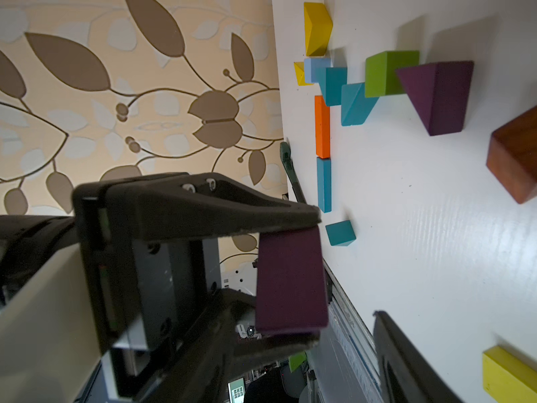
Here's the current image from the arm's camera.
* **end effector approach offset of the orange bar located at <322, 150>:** 27 centimeters
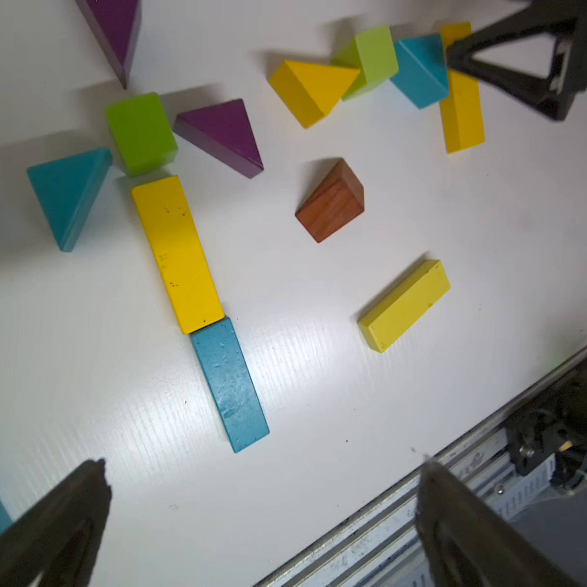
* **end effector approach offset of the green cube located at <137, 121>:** 13 centimeters
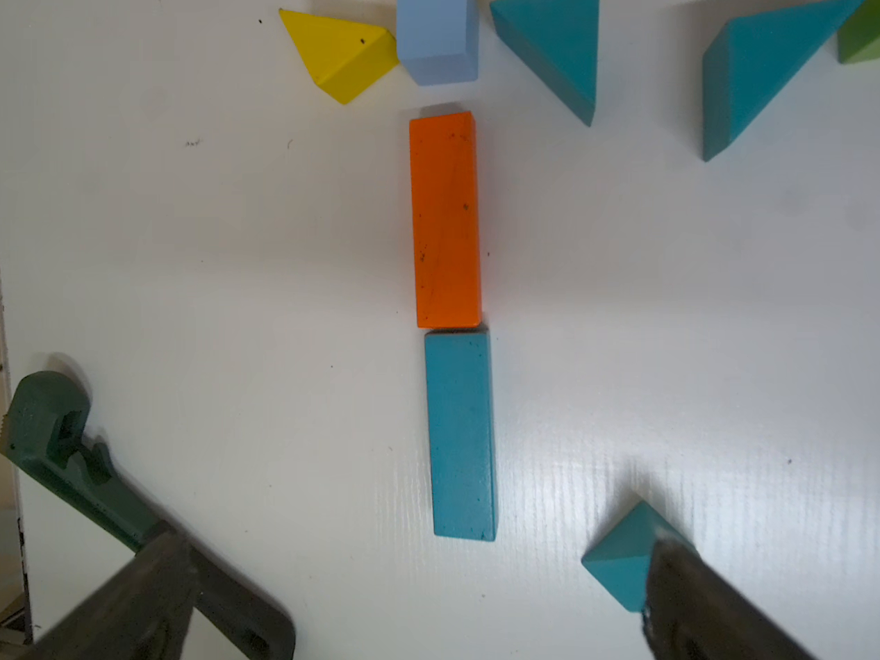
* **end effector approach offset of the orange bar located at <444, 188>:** 14 centimeters
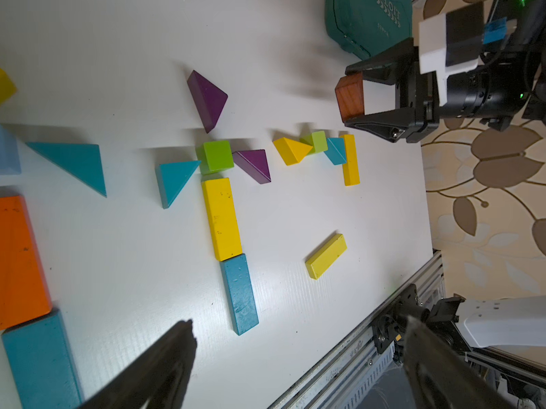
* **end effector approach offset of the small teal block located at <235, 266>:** 15 centimeters
